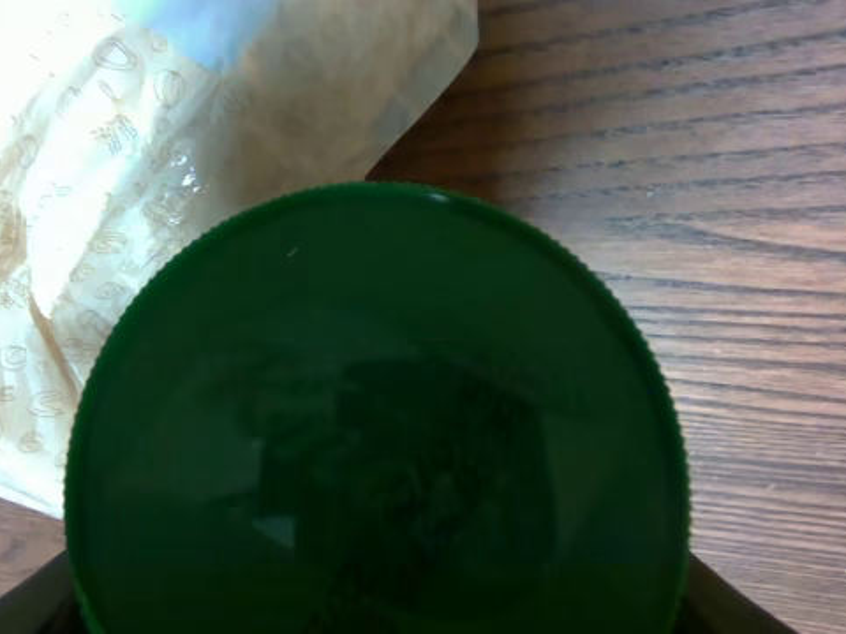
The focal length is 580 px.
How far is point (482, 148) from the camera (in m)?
0.133
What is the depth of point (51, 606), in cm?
5.8
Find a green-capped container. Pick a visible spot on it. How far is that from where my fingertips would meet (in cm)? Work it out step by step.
Where the fingertips would meet: at (361, 520), depth ≈ 9.5 cm
Green-capped container: at (378, 458), depth ≈ 6.2 cm
Forward = object depth − fingertip depth = 6.2 − 9.5 = -3.3 cm
Right of the fingertips ≈ 0.2 cm
Down from the fingertips ≈ -1.9 cm
Distance = √(forward² + right² + down²) = √((-3.3)² + 0.2² + (-1.9)²) = 3.8 cm
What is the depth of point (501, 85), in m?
0.125
